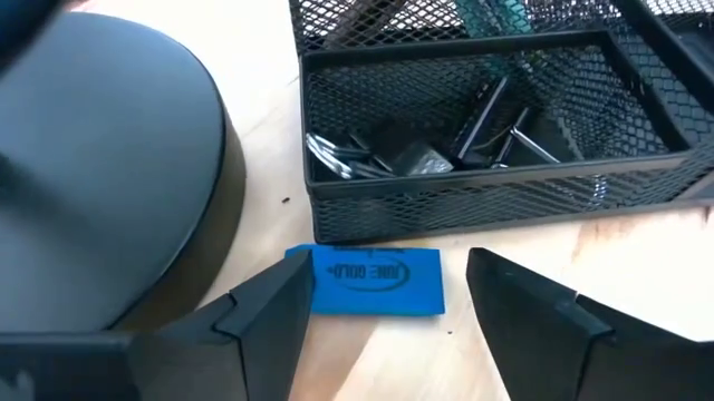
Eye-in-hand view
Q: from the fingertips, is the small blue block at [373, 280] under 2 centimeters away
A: yes
